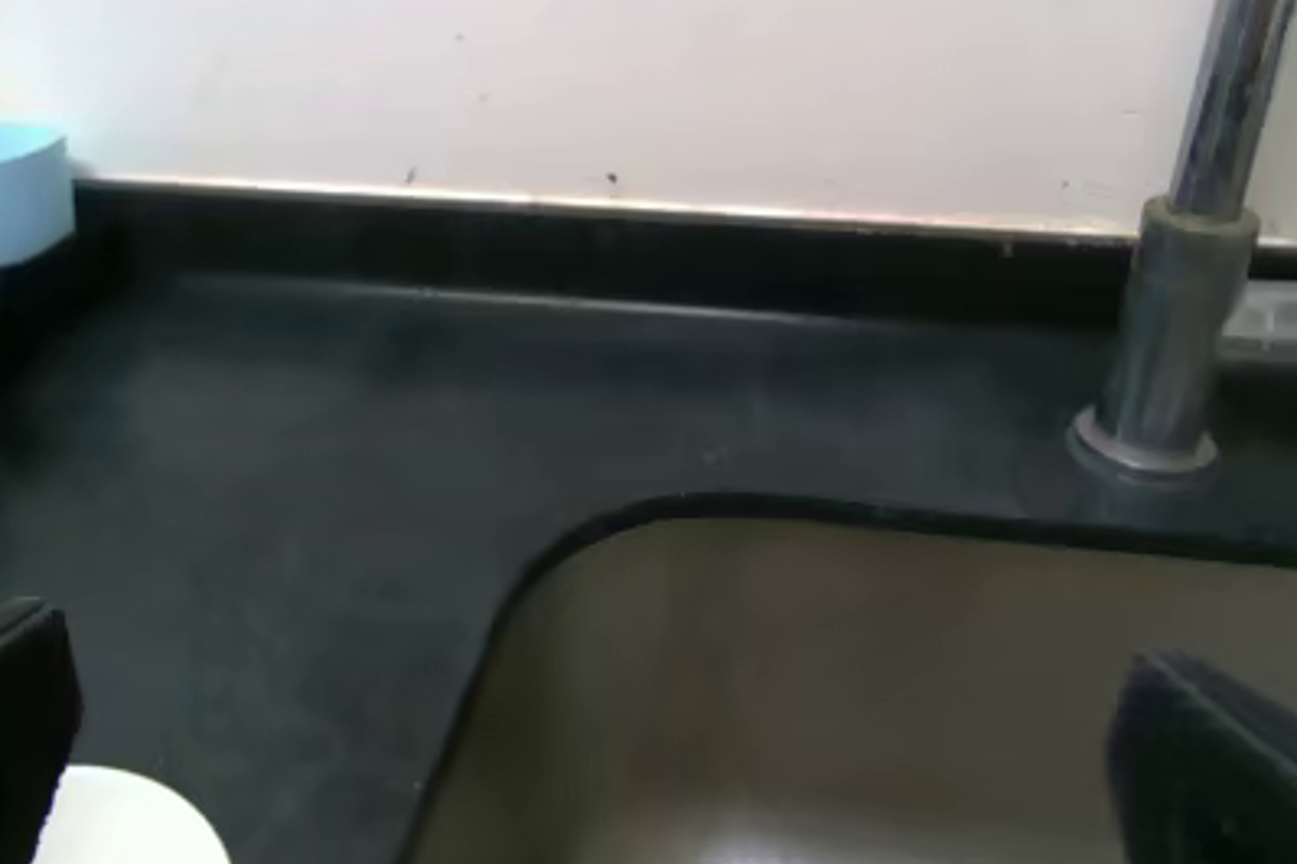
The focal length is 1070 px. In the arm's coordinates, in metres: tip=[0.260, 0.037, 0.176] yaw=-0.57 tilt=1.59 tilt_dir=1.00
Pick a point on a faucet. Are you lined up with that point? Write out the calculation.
Faucet: at (1217, 138)
Going straight down, the gripper lands: below the picture
Offset right in the picture ~ 0.194 m
Offset up in the picture ~ 0.255 m
Picture right, in the arm's axes = (cos(yaw), sin(yaw)) = (cos(-0.57), sin(-0.57)) = (0.842, -0.540)
Picture up, in the arm's axes = (-sin(yaw), cos(yaw)) = (0.540, 0.842)
Move = offset right * picture right + offset up * picture up = 0.194 * (0.842, -0.540) + 0.255 * (0.540, 0.842) = (0.301, 0.110) m
Goal = tip + move = (0.260, 0.037) + (0.301, 0.110) = (0.561, 0.147) m
Distance to move = sqrt(0.301**2 + 0.110**2) = 0.320 m
Lined up (within 0.02 m)? 0.320 >= 0.02, so no
